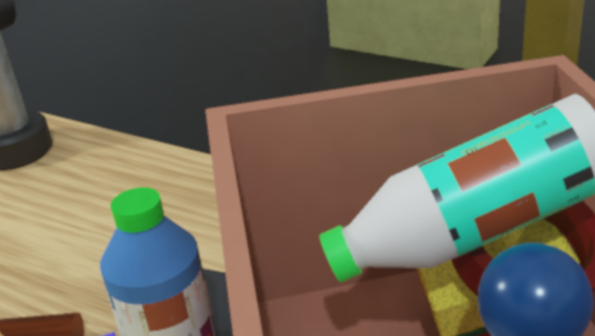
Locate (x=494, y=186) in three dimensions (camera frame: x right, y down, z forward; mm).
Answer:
(105, 10, 385)

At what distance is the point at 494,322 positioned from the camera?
1.147 feet

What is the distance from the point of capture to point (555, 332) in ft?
1.102

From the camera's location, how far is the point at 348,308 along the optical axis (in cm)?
56.3

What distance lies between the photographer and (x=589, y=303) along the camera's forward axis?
1.123ft

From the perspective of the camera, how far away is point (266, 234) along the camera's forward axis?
0.546 meters

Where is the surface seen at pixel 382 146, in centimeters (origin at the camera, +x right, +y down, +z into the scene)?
(6.1, -1.5, 52.3)

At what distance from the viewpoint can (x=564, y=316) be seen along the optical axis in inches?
13.15

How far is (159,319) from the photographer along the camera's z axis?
480 millimetres

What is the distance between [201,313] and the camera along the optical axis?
1.645 ft

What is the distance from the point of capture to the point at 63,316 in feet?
1.831
